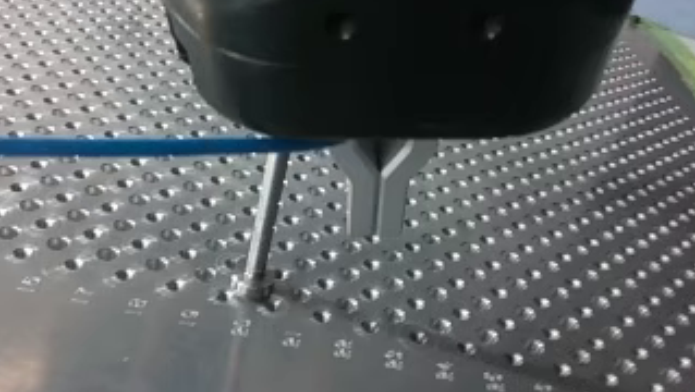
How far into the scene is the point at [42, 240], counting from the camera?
It's roughly 26.5cm from the lens.
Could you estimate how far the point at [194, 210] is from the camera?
It's roughly 30.4cm from the lens.
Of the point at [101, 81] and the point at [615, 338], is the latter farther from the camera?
No.
